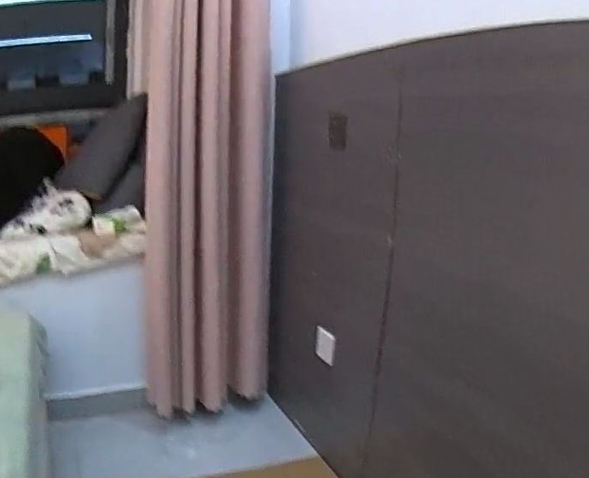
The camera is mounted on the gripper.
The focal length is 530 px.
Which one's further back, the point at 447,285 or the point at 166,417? The point at 166,417.
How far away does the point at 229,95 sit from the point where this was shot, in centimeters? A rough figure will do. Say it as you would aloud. One hundred sixty-one centimetres.
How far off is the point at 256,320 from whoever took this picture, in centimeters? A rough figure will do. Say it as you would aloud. One hundred seventy-nine centimetres.
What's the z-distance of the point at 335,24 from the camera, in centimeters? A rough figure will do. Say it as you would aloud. One hundred forty-nine centimetres.
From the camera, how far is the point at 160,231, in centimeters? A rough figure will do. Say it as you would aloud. One hundred fifty-seven centimetres.
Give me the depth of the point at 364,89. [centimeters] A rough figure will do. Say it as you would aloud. One hundred thirty-one centimetres.
